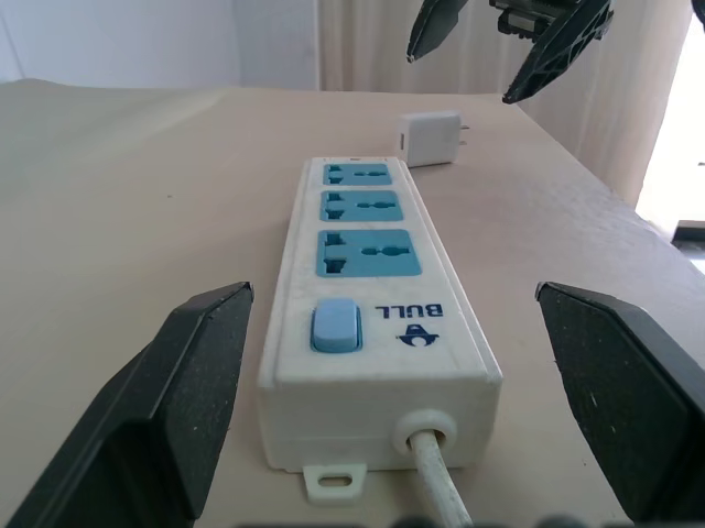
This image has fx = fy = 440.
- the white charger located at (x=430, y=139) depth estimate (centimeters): 32.9
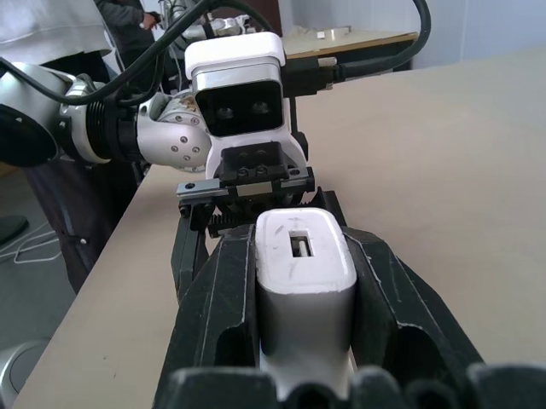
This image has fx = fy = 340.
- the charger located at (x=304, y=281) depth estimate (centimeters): 7.0
